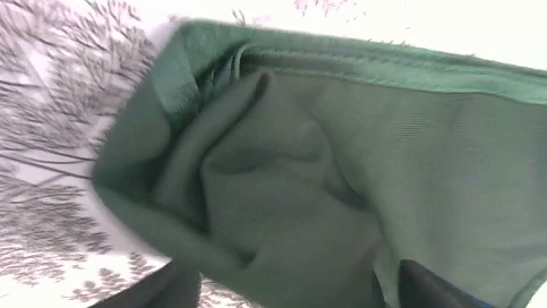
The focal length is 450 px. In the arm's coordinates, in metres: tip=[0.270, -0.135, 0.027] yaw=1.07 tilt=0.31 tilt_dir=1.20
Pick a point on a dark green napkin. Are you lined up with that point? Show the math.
Dark green napkin: pixel (291, 164)
Going straight down, the gripper lands at: (297, 268)
Error right in the picture ≈ 0.000 m
Error up in the picture ≈ 0.042 m
Picture right, in the arm's axes = (cos(yaw), sin(yaw)) = (cos(1.07), sin(1.07)) = (0.480, 0.877)
Picture up, in the arm's axes = (-sin(yaw), cos(yaw)) = (-0.877, 0.480)
Move = error right × picture right + error up × picture up = 0.000 × (0.480, 0.877) + 0.042 × (-0.877, 0.480) = (-0.037, 0.020) m
New position = tip + move = (0.270, -0.135) + (-0.037, 0.020) = (0.233, -0.115) m
Distance to move = √((-0.037)² + 0.020²) = 0.042 m
Lined up (within 0.02 m)? 0.042 ≥ 0.02, so no
